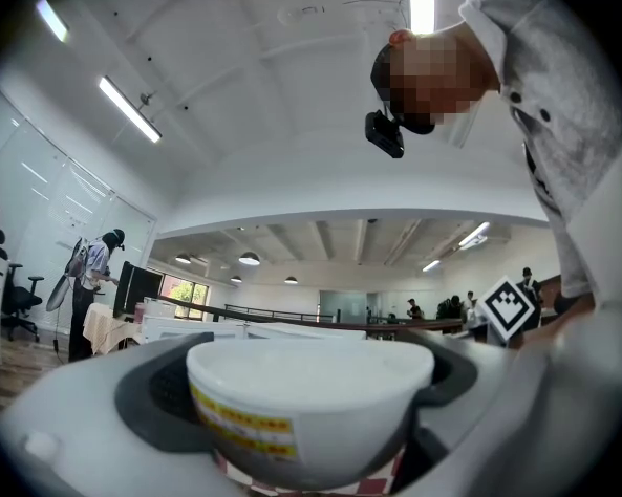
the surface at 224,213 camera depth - 2.07 m.
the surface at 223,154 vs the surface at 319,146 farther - The surface at 223,154.
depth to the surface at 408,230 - 4.20 m.
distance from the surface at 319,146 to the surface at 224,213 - 1.71 m.
